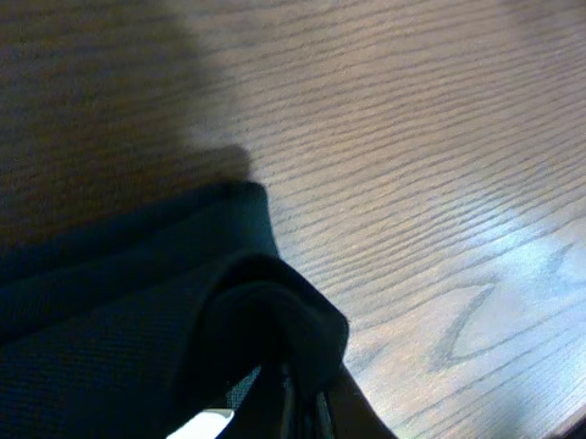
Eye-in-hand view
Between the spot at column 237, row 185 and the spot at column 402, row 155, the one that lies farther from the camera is the spot at column 402, row 155.
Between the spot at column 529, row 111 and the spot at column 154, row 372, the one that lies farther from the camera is the spot at column 529, row 111.
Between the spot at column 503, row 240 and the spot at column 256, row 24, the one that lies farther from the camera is the spot at column 503, row 240.
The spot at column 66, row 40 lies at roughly 0.113m from the camera.
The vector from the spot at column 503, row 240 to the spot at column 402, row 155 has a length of 0.097m.
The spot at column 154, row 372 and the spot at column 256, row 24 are 0.111m apart.
